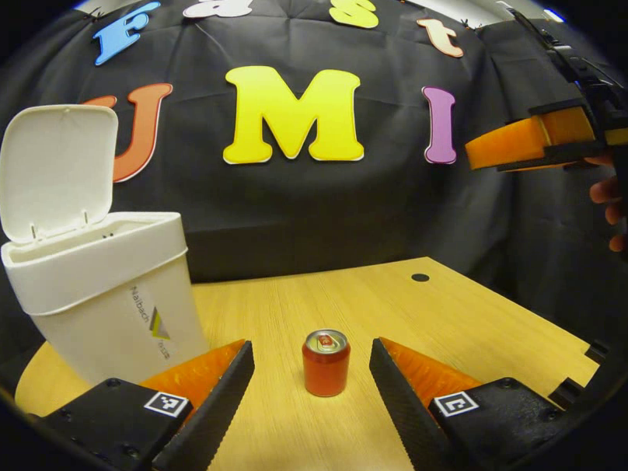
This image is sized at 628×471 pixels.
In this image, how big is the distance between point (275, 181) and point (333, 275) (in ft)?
1.07

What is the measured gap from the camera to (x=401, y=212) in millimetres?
686

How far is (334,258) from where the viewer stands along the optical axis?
2.278 feet

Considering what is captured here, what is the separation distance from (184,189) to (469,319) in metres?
0.72

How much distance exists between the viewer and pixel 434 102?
0.61 m

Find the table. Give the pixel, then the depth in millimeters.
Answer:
(444, 322), 425 millimeters

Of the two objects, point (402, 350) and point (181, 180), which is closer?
point (402, 350)

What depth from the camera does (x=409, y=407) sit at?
0.229 ft

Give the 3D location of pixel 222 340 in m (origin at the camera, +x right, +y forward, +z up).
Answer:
(-0.172, 0.404, -0.221)

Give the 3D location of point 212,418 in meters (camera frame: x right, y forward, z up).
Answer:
(-0.040, 0.065, -0.080)

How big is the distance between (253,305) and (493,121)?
3.553 feet

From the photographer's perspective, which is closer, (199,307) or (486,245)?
(199,307)

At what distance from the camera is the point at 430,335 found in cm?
38.8

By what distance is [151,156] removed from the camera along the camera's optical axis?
47.4cm

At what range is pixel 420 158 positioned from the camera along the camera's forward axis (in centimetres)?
64.9

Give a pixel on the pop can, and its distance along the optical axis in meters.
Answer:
(326, 363), 0.245 meters

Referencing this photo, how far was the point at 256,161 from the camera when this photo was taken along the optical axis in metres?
0.55

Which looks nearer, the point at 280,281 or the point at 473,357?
the point at 473,357

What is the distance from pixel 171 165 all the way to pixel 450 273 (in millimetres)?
830

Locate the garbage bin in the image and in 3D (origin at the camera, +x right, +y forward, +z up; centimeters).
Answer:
(114,302), at (-16.4, 14.8, -6.0)
